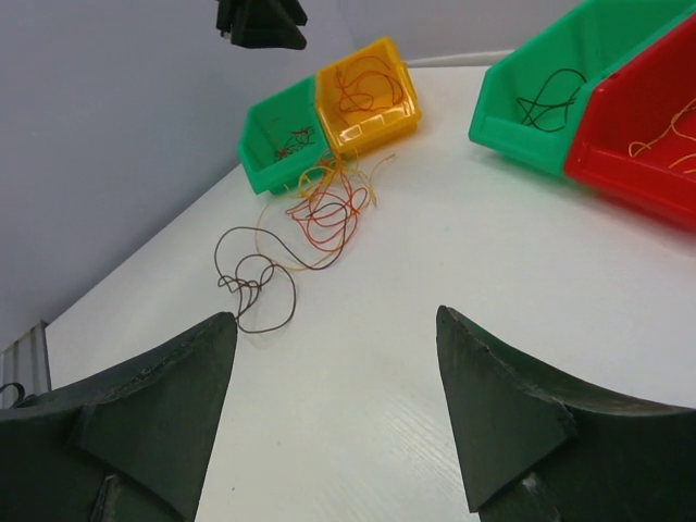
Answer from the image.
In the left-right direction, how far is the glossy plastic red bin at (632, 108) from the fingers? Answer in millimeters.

Right 227 mm

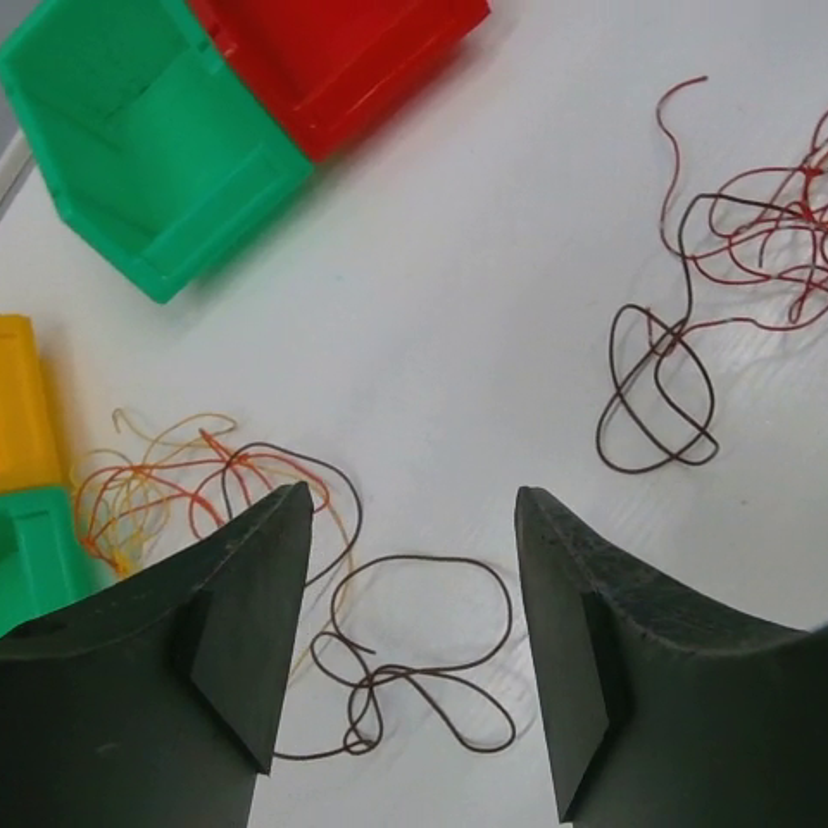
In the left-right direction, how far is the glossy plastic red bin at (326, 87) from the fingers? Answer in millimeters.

Left 50 mm

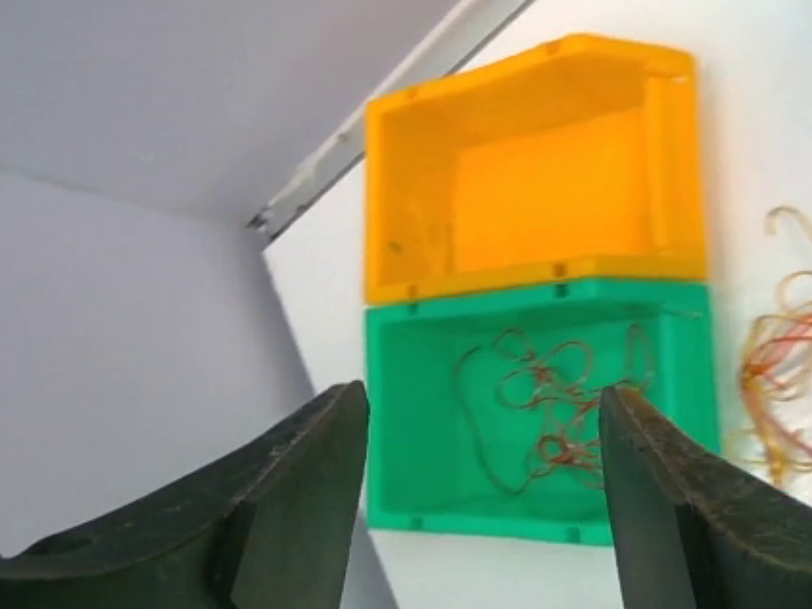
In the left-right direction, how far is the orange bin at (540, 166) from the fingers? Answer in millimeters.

Right 25 mm

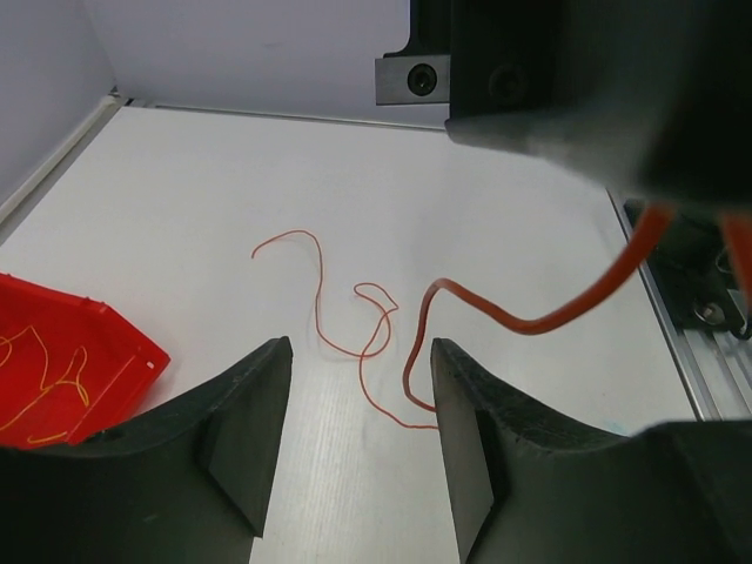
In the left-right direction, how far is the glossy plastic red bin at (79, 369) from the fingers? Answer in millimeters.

Left 250 mm

